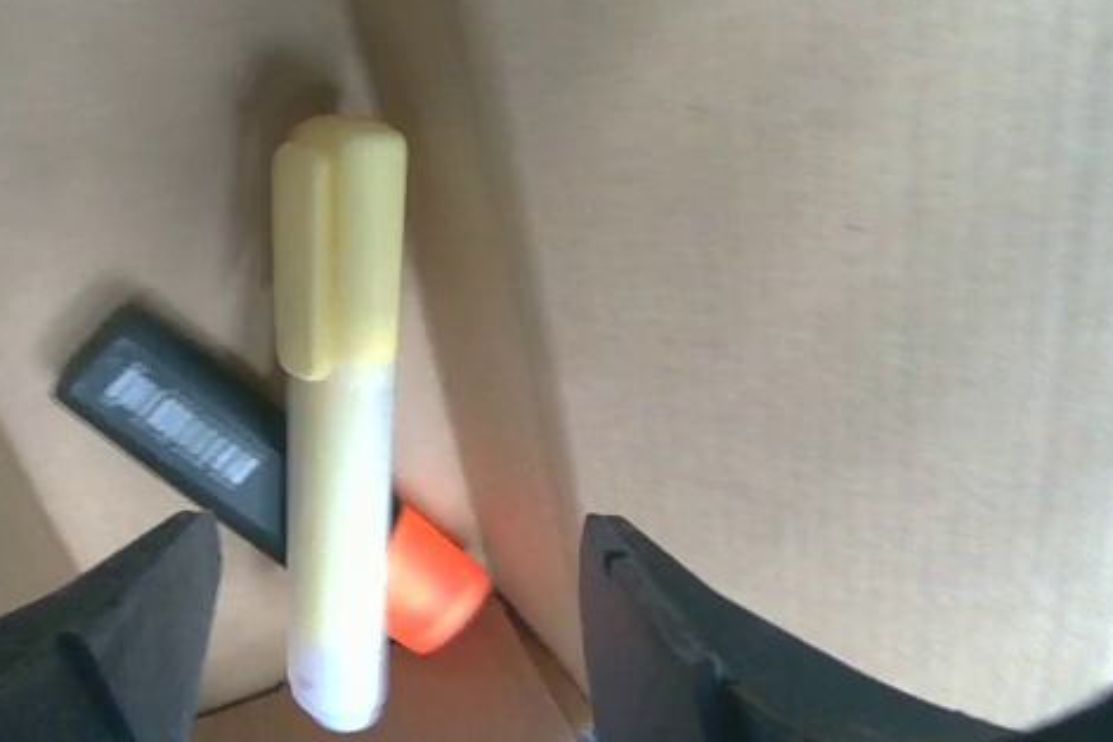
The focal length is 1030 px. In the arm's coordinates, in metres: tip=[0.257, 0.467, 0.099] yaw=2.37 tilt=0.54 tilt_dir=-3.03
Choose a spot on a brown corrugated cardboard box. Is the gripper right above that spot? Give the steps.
Brown corrugated cardboard box: at (927, 296)
Going straight down, the gripper lands at: (303, 393)
Offset right in the image ~ 0.073 m
Offset up in the image ~ 0.033 m
Image right, in the arm's axes = (cos(yaw), sin(yaw)) = (cos(2.37), sin(2.37)) = (-0.717, 0.697)
Image up, in the arm's axes = (-sin(yaw), cos(yaw)) = (-0.697, -0.717)
Move = offset right * image right + offset up * image up = 0.073 * (-0.717, 0.697) + 0.033 * (-0.697, -0.717) = (-0.075, 0.027) m
Target = tip + move = (0.257, 0.467) + (-0.075, 0.027) = (0.182, 0.494) m
Length of the move = sqrt((-0.075)**2 + 0.027**2) = 0.080 m
Lined up (within 0.02 m)? 0.080 >= 0.02, so no
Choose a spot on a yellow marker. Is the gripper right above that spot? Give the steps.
Yellow marker: at (343, 159)
Going straight down, the gripper lands at: (303, 393)
Offset right in the image ~ 0.008 m
Offset up in the image ~ 0.043 m
Image right, in the arm's axes = (cos(yaw), sin(yaw)) = (cos(2.37), sin(2.37)) = (-0.717, 0.697)
Image up, in the arm's axes = (-sin(yaw), cos(yaw)) = (-0.697, -0.717)
Move = offset right * image right + offset up * image up = 0.008 * (-0.717, 0.697) + 0.043 * (-0.697, -0.717) = (-0.036, -0.025) m
Target = tip + move = (0.257, 0.467) + (-0.036, -0.025) = (0.221, 0.442) m
Length of the move = sqrt((-0.036)**2 + (-0.025)**2) = 0.044 m
Lined up (within 0.02 m)? 0.044 >= 0.02, so no
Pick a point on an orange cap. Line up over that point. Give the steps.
Orange cap: at (440, 584)
Going straight down, the gripper lands at: (303, 393)
Offset right in the image ~ 0.030 m
Offset up in the image ~ -0.056 m
Image right, in the arm's axes = (cos(yaw), sin(yaw)) = (cos(2.37), sin(2.37)) = (-0.717, 0.697)
Image up, in the arm's axes = (-sin(yaw), cos(yaw)) = (-0.697, -0.717)
Move = offset right * image right + offset up * image up = 0.030 * (-0.717, 0.697) + (-0.056) * (-0.697, -0.717) = (0.018, 0.061) m
Target = tip + move = (0.257, 0.467) + (0.018, 0.061) = (0.275, 0.528) m
Length of the move = sqrt(0.018**2 + 0.061**2) = 0.064 m
Already lined up (within 0.02 m)? 0.064 >= 0.02, so no
